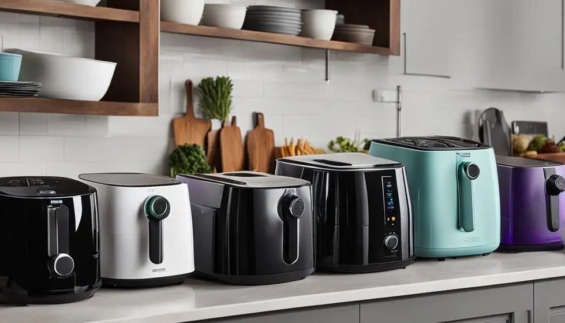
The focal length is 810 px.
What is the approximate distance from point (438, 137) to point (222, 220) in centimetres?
86

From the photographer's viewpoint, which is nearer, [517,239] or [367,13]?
[517,239]

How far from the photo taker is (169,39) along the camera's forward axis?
10.4ft

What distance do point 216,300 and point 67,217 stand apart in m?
0.36

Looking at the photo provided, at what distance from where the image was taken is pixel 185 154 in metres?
3.14

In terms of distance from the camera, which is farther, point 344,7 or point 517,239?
point 344,7

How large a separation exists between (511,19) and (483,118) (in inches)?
23.8

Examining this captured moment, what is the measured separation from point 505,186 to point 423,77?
1761 mm

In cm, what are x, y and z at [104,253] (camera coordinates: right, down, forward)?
(-40, 21, 185)

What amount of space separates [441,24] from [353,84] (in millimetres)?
489

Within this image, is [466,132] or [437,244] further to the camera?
[466,132]

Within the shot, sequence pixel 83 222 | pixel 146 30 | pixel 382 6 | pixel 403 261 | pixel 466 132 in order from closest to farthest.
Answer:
pixel 83 222, pixel 403 261, pixel 146 30, pixel 382 6, pixel 466 132

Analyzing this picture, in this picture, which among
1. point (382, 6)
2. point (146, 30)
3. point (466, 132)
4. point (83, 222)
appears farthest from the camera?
point (466, 132)

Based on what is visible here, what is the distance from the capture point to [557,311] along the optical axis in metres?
2.19

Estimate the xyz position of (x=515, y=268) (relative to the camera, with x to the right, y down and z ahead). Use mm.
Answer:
(620, 284, 2148)

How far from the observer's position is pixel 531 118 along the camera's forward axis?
4651mm

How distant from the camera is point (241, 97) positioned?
340 centimetres

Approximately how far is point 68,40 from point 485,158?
5.00ft

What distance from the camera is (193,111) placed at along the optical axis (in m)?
3.24

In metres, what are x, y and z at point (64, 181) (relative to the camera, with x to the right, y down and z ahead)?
(-0.49, 0.04, 1.85)

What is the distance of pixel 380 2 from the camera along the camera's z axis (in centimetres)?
353

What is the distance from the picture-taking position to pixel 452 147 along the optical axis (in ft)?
7.55

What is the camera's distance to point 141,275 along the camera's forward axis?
185 centimetres
